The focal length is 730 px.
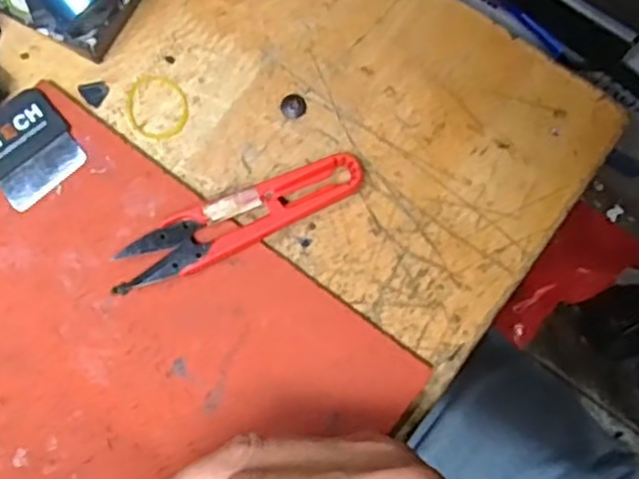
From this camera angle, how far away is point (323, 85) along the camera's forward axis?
0.310m

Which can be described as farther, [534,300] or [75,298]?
[534,300]

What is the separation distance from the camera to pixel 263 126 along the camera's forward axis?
30.6 cm

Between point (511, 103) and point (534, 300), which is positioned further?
point (534, 300)

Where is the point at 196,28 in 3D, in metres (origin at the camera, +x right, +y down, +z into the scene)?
(-0.054, -0.092, 0.315)

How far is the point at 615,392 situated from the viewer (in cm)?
84.1

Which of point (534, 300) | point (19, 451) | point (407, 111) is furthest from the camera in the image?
point (534, 300)

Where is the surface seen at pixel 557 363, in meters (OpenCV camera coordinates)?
(0.276, 0.144, 0.857)

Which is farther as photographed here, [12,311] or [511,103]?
[511,103]

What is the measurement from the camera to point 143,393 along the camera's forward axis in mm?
277

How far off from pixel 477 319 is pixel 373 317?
0.042m

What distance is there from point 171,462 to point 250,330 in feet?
0.190

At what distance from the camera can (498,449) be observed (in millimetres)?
463

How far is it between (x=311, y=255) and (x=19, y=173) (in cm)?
12.4

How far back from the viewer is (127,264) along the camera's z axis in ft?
0.932

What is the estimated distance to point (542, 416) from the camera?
47.8cm

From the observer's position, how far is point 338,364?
0.280 metres

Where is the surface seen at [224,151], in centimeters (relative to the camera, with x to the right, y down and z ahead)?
(-4.0, -3.7, 30.4)

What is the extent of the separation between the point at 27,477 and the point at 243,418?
0.084 metres

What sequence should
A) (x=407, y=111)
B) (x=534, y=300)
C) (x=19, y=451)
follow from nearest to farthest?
(x=19, y=451)
(x=407, y=111)
(x=534, y=300)

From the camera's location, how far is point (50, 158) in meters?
0.294

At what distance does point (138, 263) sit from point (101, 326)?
2.8 centimetres

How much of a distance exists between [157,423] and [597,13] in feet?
0.789
